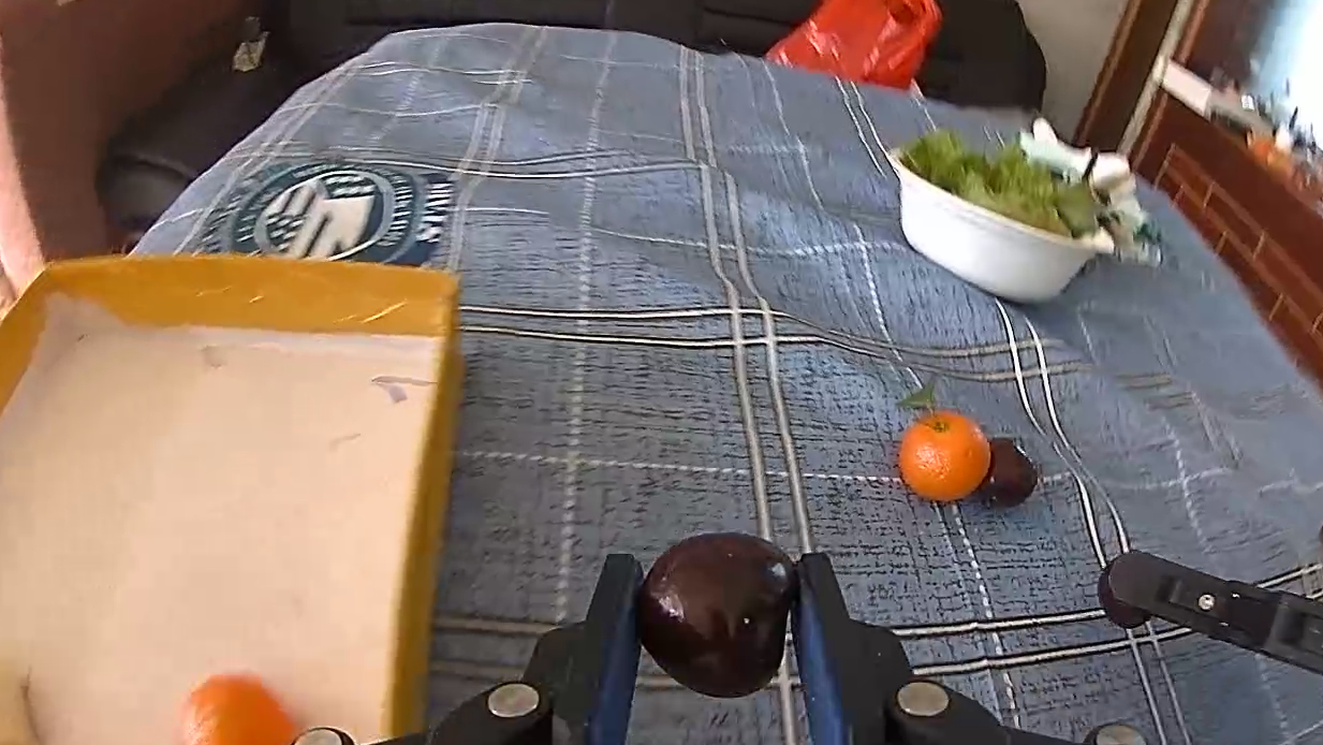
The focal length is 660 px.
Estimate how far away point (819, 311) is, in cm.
33.8
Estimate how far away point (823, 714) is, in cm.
8.4
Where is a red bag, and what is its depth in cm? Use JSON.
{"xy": [872, 29], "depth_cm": 95.4}
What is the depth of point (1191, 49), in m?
1.043
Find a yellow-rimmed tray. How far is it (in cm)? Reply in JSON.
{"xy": [187, 470], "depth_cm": 19.2}
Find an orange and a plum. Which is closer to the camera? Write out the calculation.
Orange: pixel (944, 450), depth ~ 24.9 cm
Plum: pixel (718, 600), depth ~ 10.7 cm
Depths: 10.7 < 24.9
Closer to the camera: plum
